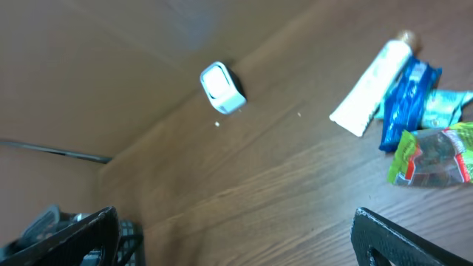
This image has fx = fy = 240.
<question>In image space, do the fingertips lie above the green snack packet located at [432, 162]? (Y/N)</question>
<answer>N.</answer>
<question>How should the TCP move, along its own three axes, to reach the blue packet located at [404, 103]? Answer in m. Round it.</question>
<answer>The hand-frame displacement from the fingertips to the blue packet located at [404, 103] is 0.29 m to the right, 0.06 m down and 0.33 m forward.</answer>
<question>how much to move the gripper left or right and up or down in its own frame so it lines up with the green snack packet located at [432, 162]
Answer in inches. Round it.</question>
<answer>Shift 12 in to the right and 5 in down.</answer>
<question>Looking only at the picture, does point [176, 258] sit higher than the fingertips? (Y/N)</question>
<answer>N.</answer>
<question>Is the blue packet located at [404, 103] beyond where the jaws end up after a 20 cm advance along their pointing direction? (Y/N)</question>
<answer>Y</answer>
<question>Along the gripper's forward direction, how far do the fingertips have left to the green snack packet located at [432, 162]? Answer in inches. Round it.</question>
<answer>Around 10 in forward.</answer>
